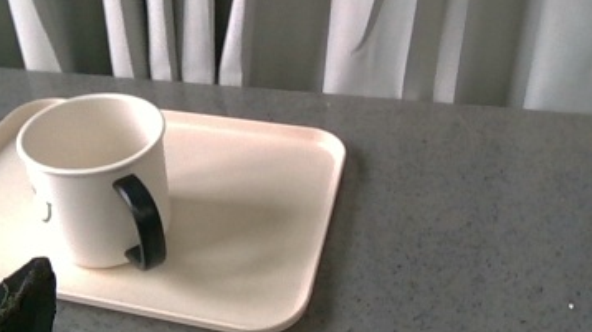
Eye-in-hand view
In 3D, how far are the fingertips from the mug at <93, 149> (millimetres)? Just the number. Answer: 386
